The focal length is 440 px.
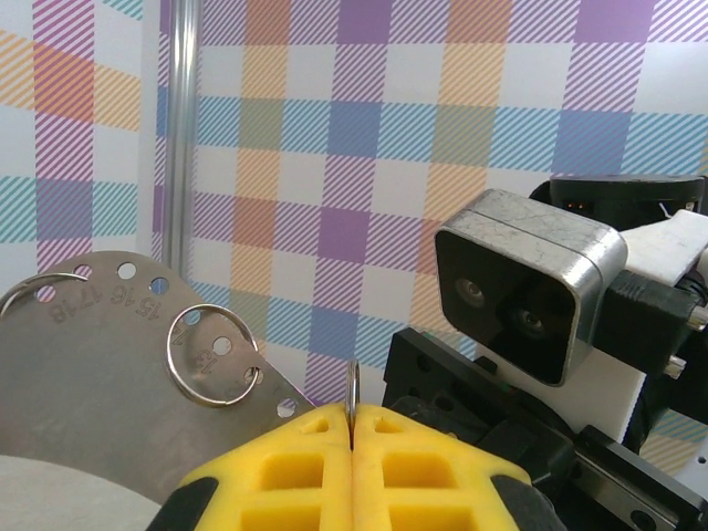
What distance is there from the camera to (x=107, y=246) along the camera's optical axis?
721 mm

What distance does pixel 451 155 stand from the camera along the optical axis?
2.209ft

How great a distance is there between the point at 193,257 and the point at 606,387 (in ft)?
2.711

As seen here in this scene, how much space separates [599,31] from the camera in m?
0.593

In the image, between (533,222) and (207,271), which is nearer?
(533,222)

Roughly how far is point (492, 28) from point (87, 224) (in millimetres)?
686

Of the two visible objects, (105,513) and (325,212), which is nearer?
(105,513)

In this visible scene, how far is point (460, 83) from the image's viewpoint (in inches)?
25.87

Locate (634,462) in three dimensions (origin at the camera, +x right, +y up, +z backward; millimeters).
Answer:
(82, -56, -123)

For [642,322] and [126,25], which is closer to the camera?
[642,322]

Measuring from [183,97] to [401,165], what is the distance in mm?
422

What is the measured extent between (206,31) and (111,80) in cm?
20.7

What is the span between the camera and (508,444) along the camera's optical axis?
0.122 m

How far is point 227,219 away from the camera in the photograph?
0.820 m

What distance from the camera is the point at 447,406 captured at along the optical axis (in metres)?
0.143

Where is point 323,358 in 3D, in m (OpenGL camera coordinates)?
(-0.044, -0.166, -0.786)

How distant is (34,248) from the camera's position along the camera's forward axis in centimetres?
60.5
